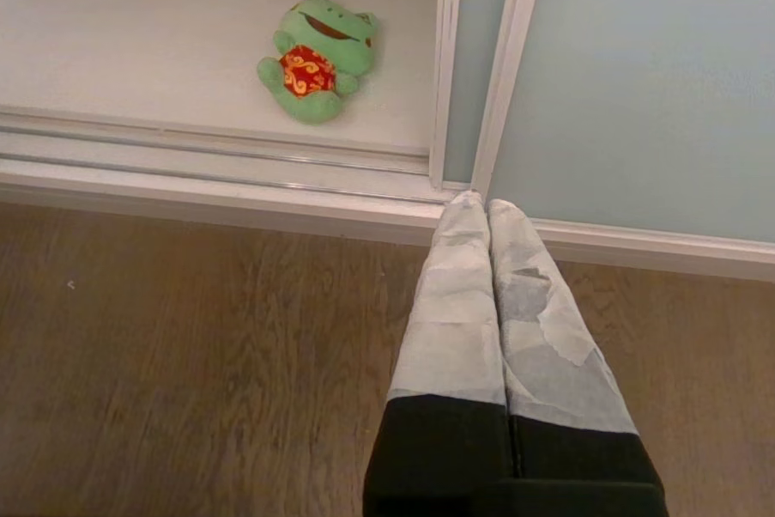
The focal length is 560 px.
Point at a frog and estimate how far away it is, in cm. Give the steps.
Position in the image: (323, 36)
Edges: (289, 114), (345, 8)
Span in pixels = √((345 − 289)² + (114 − 8)²) = 120 px
Actual span ≈ 16.1 cm
Depth = focal length × actual span ÷ span in pixels = 560 × 16.1 ÷ 120 = 75.1 cm
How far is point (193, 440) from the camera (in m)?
0.645
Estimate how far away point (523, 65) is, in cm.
46.0
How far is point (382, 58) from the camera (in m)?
0.791
